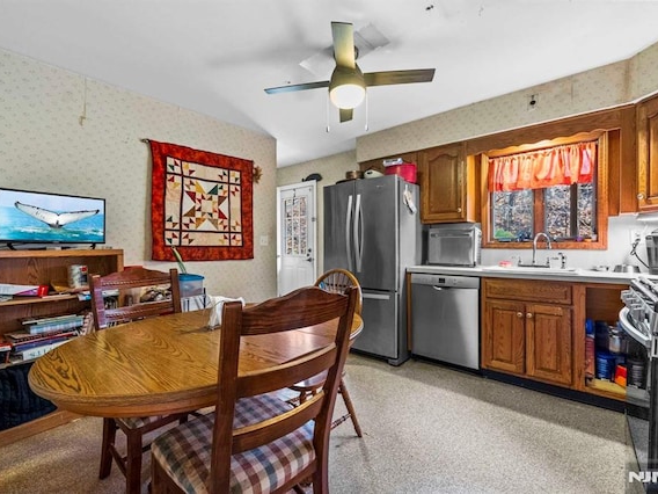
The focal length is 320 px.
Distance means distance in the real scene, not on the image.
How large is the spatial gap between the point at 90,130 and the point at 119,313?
5.98 feet

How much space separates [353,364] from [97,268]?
91.4 inches

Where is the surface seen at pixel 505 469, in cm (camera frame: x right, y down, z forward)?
(90, 113, 161)

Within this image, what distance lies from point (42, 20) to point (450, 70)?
2711 mm

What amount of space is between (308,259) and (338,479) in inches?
147

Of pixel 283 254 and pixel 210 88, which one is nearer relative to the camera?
pixel 210 88

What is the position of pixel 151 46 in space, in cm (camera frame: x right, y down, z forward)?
(-120, -135, 213)

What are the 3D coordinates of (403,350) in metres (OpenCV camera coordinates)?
(0.73, 1.01, 3.08)

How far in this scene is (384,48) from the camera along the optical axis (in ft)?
7.10

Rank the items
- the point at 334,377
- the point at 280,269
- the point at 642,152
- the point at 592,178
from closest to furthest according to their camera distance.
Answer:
the point at 334,377
the point at 642,152
the point at 592,178
the point at 280,269

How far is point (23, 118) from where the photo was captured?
7.22 ft

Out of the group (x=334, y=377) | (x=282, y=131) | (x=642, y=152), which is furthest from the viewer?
(x=282, y=131)

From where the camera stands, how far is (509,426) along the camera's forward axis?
6.53 ft

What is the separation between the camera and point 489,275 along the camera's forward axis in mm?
2642

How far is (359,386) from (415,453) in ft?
2.83

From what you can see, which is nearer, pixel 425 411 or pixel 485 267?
pixel 425 411

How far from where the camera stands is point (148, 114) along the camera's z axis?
9.41 feet

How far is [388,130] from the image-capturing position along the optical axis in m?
3.69

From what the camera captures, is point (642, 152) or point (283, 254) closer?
point (642, 152)

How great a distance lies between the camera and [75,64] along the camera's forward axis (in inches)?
91.9

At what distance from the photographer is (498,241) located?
3.19 m

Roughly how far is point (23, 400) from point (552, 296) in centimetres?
360

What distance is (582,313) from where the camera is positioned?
2.26 meters
